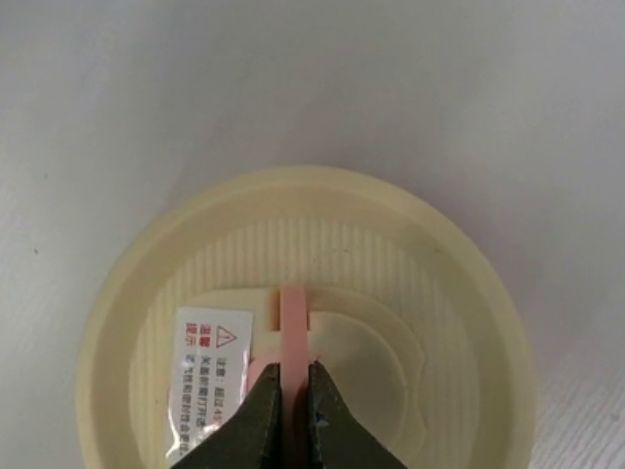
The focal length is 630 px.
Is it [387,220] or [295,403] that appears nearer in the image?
[295,403]

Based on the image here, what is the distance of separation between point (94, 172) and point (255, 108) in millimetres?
67

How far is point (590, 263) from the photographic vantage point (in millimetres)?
200

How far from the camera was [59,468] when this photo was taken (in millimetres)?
231

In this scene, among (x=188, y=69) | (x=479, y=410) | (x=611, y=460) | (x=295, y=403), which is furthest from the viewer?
(x=188, y=69)

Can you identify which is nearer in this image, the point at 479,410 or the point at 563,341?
the point at 479,410

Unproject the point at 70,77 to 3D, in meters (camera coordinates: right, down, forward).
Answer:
(-0.093, -0.060, 0.244)

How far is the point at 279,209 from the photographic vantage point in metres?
0.162

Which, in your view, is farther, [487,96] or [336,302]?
[487,96]

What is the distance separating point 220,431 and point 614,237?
154 millimetres

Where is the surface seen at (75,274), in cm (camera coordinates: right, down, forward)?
(-9.0, 1.5, 23.7)

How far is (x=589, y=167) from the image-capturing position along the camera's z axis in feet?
0.665

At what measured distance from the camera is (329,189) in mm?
157

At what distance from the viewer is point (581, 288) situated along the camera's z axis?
20.0 cm

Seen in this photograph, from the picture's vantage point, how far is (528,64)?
210 mm

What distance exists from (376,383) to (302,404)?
0.041 meters

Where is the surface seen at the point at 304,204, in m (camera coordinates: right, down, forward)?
(-0.002, -0.007, 0.161)

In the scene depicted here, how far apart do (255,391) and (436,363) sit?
0.177 feet

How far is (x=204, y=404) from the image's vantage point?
155mm

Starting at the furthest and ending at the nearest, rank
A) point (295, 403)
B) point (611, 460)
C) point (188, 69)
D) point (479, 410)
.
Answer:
point (188, 69) > point (611, 460) > point (479, 410) > point (295, 403)

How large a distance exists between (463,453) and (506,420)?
0.045 feet

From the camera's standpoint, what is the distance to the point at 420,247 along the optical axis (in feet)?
0.509

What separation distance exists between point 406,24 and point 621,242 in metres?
0.102
